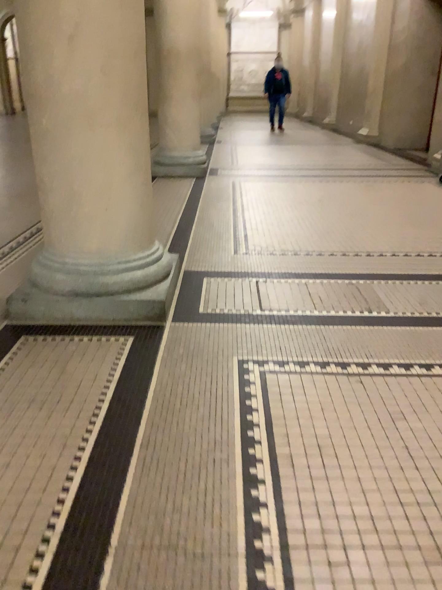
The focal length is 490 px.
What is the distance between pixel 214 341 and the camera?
208cm

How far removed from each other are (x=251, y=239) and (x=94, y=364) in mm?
1892

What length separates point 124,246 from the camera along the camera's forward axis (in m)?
2.30

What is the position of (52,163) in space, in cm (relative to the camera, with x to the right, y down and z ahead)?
(-72, -54, 211)

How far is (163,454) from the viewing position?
143 centimetres

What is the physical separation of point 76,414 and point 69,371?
0.29 m

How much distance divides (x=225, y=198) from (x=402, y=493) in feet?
12.0

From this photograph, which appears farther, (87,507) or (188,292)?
(188,292)

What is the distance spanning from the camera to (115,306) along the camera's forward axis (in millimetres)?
2209

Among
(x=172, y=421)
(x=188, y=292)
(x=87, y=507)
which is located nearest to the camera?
(x=87, y=507)

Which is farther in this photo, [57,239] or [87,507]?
[57,239]

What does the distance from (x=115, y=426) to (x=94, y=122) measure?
1238mm

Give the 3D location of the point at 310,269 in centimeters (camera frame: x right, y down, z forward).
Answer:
(55, -11, 295)

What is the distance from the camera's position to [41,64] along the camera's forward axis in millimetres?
1963

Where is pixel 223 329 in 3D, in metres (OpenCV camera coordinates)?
(0.01, 0.18, 2.18)

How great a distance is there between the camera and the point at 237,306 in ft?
7.91

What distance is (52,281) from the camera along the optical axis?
2256 mm

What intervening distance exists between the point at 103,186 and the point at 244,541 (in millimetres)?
1541

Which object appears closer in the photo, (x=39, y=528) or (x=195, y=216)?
(x=39, y=528)

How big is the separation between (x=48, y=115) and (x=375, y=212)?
10.3 feet

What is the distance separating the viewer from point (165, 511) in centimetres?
123

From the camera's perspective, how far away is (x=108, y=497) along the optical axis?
1.27 metres

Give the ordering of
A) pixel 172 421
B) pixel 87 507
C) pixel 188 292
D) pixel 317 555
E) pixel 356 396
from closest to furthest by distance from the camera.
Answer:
pixel 317 555 → pixel 87 507 → pixel 172 421 → pixel 356 396 → pixel 188 292
